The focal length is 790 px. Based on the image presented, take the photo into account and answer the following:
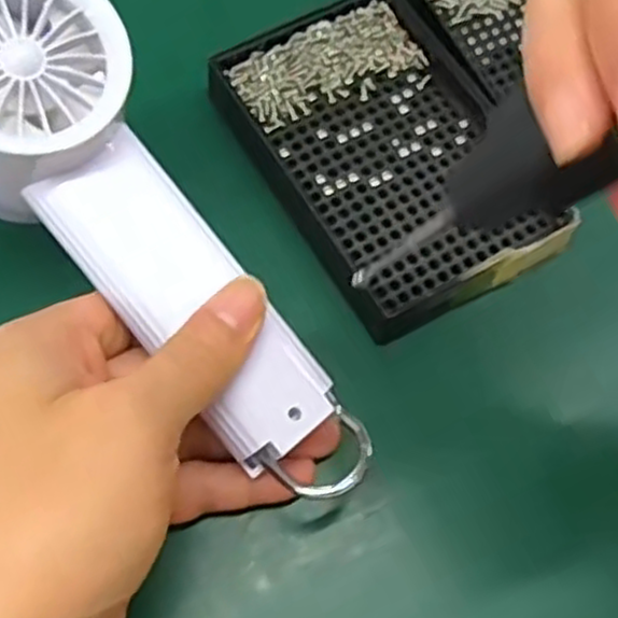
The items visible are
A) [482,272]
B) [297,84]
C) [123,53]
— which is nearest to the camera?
[123,53]

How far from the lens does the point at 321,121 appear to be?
0.333 meters

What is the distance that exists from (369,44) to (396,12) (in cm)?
2.1

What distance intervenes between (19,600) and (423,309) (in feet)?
0.590

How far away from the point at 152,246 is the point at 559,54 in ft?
0.453

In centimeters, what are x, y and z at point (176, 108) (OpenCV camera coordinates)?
(-6.7, -10.0, 40.3)

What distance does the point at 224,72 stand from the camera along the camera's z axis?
1.093ft

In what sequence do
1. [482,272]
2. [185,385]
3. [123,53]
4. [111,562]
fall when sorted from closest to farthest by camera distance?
[111,562]
[185,385]
[123,53]
[482,272]

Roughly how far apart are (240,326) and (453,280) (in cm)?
10.3

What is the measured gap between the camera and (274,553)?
26.8 centimetres

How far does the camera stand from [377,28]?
352mm

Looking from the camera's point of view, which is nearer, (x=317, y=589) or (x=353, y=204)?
(x=317, y=589)

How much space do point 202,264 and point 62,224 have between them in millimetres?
45

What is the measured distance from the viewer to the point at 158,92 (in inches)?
15.68

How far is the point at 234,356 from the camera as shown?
23.5 cm

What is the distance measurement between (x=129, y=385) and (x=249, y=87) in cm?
17.1

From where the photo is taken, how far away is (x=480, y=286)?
307 millimetres

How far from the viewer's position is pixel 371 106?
337 mm

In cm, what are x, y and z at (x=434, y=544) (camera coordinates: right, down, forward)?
(6.2, 11.7, 38.9)

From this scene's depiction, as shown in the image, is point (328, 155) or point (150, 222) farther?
point (328, 155)

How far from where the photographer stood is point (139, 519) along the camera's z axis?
0.197 meters

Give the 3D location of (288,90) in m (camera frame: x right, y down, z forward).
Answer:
(-0.009, -0.089, 0.336)

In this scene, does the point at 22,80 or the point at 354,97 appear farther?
the point at 354,97
